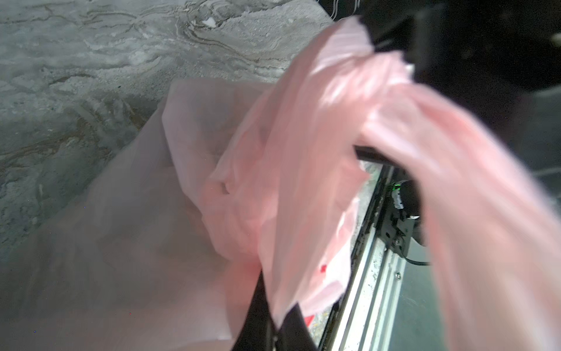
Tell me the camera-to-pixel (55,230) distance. 6.9 inches
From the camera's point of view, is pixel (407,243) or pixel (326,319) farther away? pixel (407,243)
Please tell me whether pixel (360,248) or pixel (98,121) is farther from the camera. pixel (360,248)
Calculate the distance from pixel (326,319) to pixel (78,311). 10.5 inches
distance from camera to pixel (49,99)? 7.9 inches
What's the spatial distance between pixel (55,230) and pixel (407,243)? 18.8 inches
